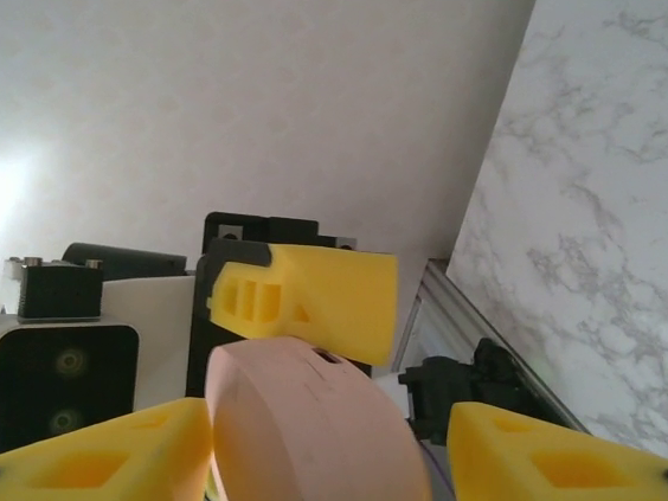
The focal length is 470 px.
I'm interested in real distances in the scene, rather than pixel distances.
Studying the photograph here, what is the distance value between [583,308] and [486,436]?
0.468 metres

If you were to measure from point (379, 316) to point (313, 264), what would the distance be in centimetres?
2.0

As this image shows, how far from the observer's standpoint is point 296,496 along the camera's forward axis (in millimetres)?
69

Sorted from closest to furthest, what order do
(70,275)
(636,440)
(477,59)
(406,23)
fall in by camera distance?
1. (70,275)
2. (636,440)
3. (406,23)
4. (477,59)

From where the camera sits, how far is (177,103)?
61.3 centimetres

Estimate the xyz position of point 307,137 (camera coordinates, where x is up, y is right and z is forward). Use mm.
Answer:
(163, -39, 676)

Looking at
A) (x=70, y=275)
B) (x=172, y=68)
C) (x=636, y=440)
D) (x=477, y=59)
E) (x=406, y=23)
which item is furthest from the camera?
(x=477, y=59)

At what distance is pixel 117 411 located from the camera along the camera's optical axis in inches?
5.80

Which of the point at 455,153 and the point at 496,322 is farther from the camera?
the point at 455,153

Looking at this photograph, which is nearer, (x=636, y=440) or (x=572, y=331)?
(x=636, y=440)

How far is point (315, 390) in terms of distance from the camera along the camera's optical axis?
0.081 m

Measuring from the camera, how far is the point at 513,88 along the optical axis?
0.636 meters

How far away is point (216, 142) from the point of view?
2.120 feet

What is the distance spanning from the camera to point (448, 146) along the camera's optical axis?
0.729m

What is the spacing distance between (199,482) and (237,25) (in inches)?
24.26

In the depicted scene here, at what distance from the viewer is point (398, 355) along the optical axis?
0.872 meters

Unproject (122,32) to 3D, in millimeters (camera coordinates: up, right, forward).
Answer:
(269, -261, 565)

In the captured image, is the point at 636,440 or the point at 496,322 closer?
the point at 636,440

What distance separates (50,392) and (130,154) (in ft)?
1.820

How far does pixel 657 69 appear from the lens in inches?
16.76

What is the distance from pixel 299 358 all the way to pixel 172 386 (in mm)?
100

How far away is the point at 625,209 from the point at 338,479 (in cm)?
46.9

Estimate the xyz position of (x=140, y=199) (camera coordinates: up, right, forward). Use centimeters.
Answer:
(7.2, -27.3, 65.3)
